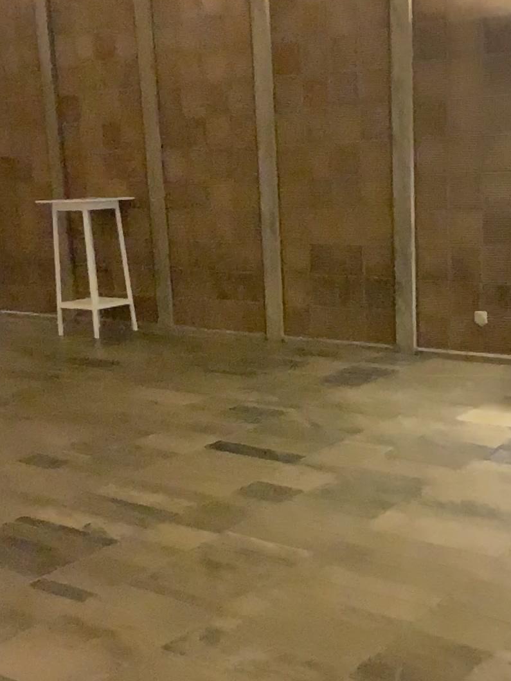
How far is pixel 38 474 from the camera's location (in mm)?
4909

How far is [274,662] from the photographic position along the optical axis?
3067 mm

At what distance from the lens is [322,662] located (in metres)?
3.05

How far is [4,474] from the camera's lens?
492 cm

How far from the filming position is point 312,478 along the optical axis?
187 inches

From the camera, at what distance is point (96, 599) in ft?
11.7

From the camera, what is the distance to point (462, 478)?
4646 mm

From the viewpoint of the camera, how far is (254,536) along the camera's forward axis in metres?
4.09
